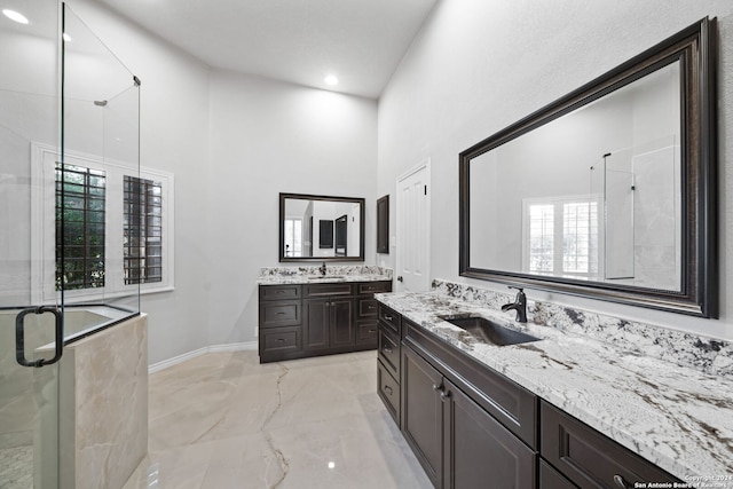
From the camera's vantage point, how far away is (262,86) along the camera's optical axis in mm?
3719

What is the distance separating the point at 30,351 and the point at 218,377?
68.1 inches

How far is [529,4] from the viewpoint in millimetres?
1595

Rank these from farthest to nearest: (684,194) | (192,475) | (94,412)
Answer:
1. (192,475)
2. (94,412)
3. (684,194)

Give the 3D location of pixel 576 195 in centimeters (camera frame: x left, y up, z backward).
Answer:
(-103, 24, -135)

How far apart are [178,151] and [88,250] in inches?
69.6

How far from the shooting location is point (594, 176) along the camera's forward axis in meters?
1.26

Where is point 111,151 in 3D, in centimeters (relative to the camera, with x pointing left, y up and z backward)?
(209, 76, -226)

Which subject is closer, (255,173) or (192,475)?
(192,475)

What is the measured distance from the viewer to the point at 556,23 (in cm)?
144

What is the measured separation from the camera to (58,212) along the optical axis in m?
1.61

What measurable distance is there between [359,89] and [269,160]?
1.64m

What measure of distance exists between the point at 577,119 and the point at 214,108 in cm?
388

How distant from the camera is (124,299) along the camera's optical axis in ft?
6.16

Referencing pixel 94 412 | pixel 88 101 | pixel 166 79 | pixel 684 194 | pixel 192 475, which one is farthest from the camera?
pixel 166 79

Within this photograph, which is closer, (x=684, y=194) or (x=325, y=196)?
(x=684, y=194)

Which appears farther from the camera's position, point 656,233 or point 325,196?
point 325,196

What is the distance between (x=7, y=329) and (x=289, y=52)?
11.2 ft

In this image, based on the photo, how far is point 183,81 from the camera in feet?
10.7

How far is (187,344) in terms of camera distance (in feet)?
10.8

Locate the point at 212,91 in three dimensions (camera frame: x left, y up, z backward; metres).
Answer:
(1.98, 1.97, -3.55)

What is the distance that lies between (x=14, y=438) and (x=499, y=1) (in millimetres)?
3934

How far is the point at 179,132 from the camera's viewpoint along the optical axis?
323 centimetres
